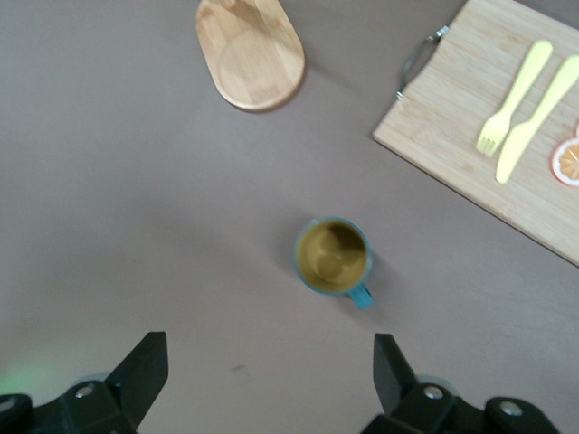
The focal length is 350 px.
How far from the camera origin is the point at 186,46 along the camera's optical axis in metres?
0.544

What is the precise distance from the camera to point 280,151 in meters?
0.497

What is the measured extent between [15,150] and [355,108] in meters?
0.562

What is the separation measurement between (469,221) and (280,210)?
24.4 cm

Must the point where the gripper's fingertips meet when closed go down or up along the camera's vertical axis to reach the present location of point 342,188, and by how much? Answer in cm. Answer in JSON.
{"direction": "up", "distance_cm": 10.6}

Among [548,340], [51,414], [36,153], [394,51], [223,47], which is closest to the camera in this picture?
[51,414]

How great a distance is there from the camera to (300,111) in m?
0.497

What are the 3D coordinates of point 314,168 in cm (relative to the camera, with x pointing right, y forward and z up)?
(3.0, 48.5, 7.2)

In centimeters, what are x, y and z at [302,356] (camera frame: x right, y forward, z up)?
(1.3, 46.1, -17.9)

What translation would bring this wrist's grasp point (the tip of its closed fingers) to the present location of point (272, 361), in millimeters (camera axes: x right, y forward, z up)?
(-16, 303, -125)

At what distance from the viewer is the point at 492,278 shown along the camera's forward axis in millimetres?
428

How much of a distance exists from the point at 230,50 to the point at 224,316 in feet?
1.273

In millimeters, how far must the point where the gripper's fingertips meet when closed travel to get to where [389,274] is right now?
318

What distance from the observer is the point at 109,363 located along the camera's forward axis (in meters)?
0.512

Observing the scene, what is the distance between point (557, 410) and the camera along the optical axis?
1.314 feet

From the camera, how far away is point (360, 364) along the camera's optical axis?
44.6 cm

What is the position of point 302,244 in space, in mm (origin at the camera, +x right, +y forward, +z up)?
(12, 424, -29)

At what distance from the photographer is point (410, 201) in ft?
1.497

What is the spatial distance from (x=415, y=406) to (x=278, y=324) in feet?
1.269

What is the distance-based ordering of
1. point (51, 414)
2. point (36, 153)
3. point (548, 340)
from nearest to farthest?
point (51, 414), point (548, 340), point (36, 153)

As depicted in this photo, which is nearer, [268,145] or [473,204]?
[473,204]

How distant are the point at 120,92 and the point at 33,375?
46.0 cm

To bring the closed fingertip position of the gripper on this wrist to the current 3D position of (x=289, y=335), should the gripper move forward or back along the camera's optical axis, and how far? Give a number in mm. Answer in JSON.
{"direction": "forward", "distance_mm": 302}

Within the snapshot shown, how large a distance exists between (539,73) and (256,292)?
1.479 feet

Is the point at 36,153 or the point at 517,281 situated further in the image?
the point at 36,153

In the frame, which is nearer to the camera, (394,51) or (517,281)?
(517,281)

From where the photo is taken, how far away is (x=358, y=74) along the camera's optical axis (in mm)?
487
